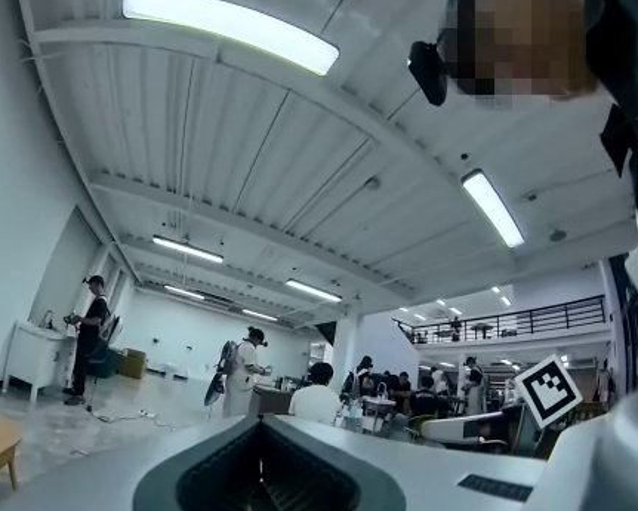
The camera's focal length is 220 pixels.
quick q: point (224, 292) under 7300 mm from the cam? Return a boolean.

true

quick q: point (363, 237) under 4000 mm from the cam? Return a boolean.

true

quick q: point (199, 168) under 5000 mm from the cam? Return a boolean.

true

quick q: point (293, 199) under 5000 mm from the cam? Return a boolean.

true

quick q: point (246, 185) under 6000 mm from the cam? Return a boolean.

true

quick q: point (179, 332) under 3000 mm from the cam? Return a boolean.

false

